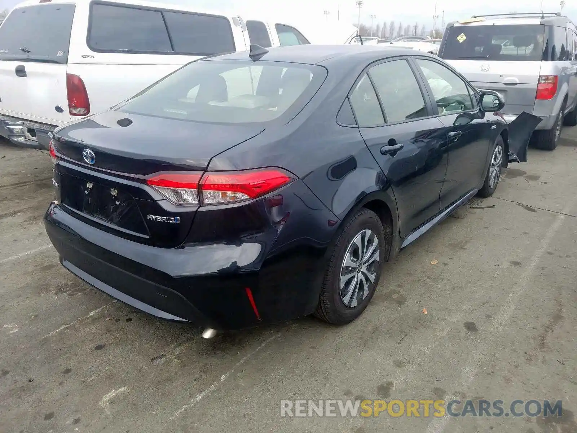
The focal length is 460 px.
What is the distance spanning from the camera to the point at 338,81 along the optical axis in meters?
2.72

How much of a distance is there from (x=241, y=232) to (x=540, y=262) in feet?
9.04

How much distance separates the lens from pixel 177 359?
258cm

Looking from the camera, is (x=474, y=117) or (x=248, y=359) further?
(x=474, y=117)

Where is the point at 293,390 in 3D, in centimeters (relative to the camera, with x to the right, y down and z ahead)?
(3, 89, 236)

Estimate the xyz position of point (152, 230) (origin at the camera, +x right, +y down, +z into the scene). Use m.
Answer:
(-0.64, 0.07, 2.18)

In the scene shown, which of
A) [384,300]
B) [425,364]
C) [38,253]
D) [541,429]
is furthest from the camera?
[38,253]

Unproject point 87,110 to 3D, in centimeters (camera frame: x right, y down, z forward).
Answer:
(-200, -105, 463)

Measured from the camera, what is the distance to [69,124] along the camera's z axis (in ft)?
9.00

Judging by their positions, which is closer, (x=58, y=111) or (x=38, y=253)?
(x=38, y=253)

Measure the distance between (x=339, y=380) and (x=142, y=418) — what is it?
38.8 inches

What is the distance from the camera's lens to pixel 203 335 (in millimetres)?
2777

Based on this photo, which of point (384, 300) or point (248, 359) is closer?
point (248, 359)

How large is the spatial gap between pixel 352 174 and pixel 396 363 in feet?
3.51

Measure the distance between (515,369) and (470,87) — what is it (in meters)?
2.78

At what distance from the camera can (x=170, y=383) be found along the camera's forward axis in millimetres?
2400

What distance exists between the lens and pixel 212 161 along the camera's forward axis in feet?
6.81

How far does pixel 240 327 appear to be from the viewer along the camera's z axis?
7.61ft

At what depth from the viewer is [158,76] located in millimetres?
5496

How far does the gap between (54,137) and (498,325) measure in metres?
2.87

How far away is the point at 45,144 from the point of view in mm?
4820

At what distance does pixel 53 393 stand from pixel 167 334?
0.67m

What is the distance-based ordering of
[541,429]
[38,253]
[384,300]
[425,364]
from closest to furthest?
1. [541,429]
2. [425,364]
3. [384,300]
4. [38,253]
